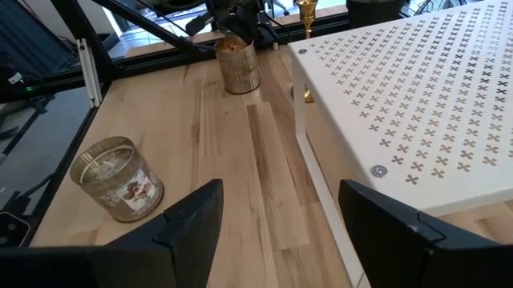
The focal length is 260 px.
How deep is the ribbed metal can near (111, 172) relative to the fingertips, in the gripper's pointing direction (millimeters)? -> 187 millimeters
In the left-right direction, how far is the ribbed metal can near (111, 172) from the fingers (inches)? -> Left 7.7 inches
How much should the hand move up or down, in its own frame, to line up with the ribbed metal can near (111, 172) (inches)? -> Down 3.5 inches
